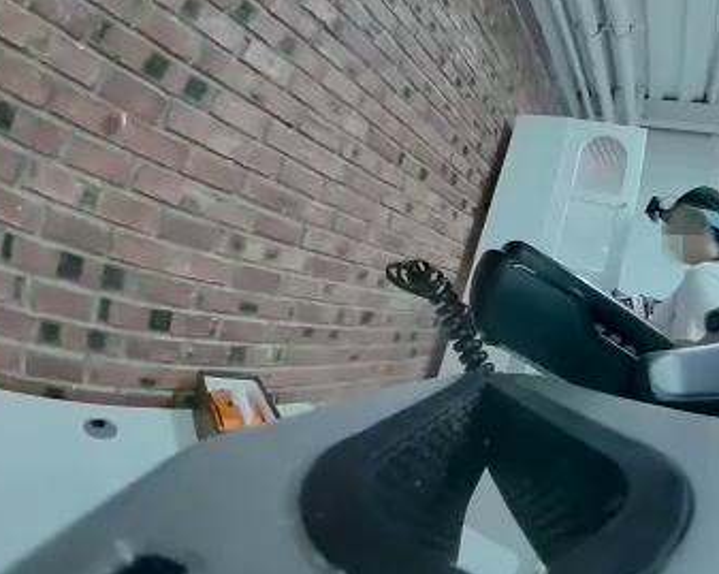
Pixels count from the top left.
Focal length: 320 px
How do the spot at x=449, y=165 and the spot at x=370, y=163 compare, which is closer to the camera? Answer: the spot at x=370, y=163
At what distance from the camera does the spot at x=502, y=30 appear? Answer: about 97.4 centimetres
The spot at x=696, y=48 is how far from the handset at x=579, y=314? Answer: about 240.6 centimetres
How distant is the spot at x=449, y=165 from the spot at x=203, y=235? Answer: about 79.1 centimetres
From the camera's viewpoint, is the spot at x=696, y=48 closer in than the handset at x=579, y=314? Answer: no
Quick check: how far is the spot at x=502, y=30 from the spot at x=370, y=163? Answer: about 90.6 centimetres
